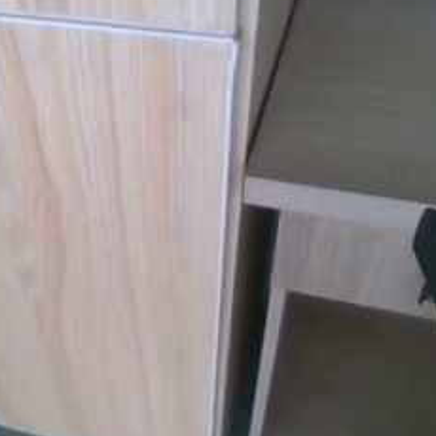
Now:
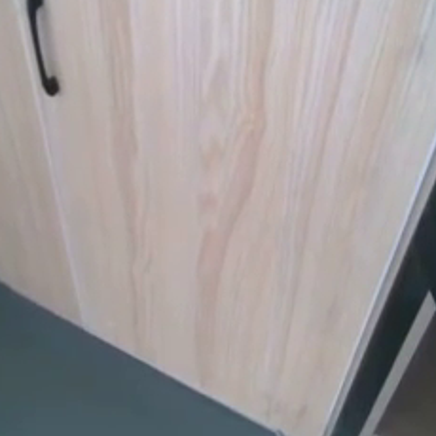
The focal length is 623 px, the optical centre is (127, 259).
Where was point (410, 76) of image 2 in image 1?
[182, 133]
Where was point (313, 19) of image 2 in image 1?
[71, 88]
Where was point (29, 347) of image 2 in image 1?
out of view
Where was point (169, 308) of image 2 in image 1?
[25, 378]
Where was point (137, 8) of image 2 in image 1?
out of view
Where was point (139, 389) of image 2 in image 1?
out of view
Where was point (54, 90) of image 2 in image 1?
out of view
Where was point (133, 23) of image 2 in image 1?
out of view
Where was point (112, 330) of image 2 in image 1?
out of view
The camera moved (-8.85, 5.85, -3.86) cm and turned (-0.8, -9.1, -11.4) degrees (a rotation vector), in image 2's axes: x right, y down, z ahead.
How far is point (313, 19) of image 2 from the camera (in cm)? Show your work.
In image 1: (71, 88)
Lens distortion: small
Corrected for the turn = (71, 88) rotated by (0.8, 9.1, 11.4) degrees = (206, 80)
Shift in x = 206 − 313 = -107 px
Pixels from centre = 206 − 127 = 79 px
Depth = (focal length × move right − pixels from centre × move ahead) ÷ shift = (623 × (-8.85) − 79 × (-3.86)) ÷ (-107) = (-5513.55 − (-304.94)) ÷ (-107) = -5208.61 ÷ (-107) = 48.7 cm
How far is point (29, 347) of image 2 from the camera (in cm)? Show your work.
In image 1: out of view, so can't triangulate
Estimated depth ≈ 109.2 cm
